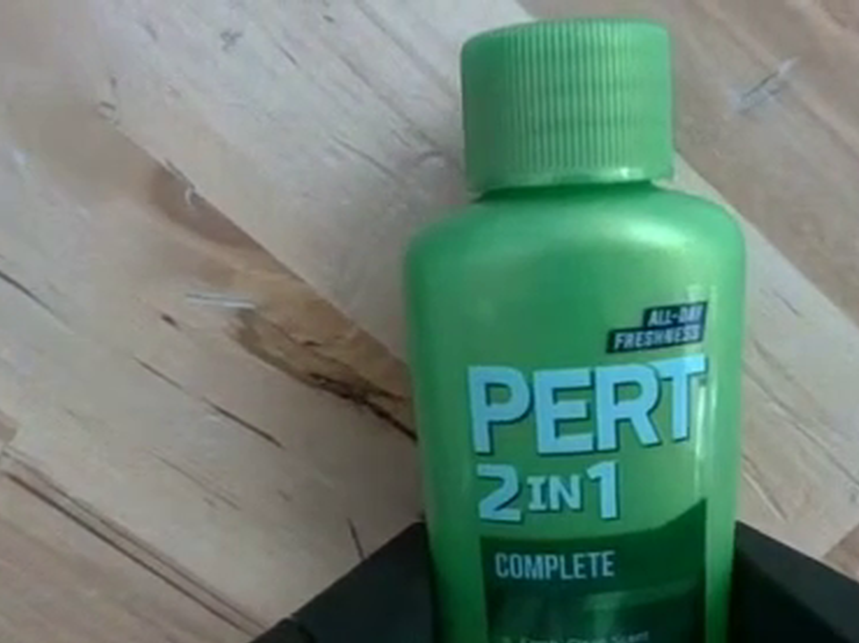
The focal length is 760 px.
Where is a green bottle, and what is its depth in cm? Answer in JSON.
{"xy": [574, 282], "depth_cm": 7.5}
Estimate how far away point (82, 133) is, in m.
0.10
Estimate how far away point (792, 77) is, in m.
0.09
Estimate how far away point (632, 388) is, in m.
0.08
